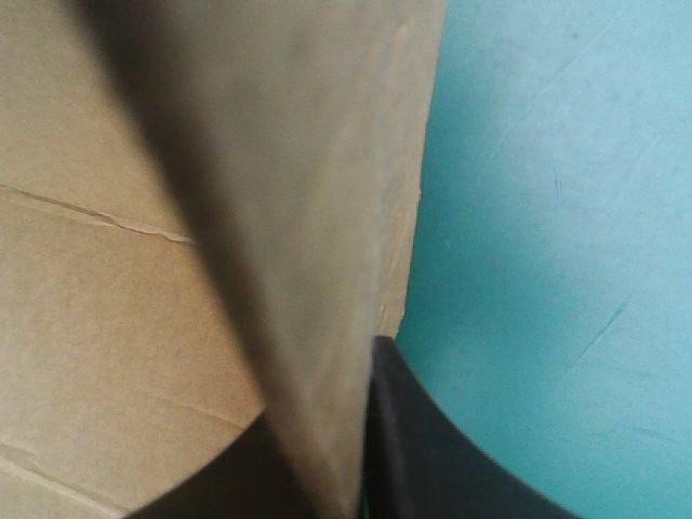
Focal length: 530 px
The z-distance from the camera to point (425, 461) is 7.3cm.
The camera is separated from point (675, 250) by 19.1cm.
The distance of point (444, 70) from point (544, 493) is about 17.0cm.
The distance from the camera to point (544, 493) is 20.9cm.
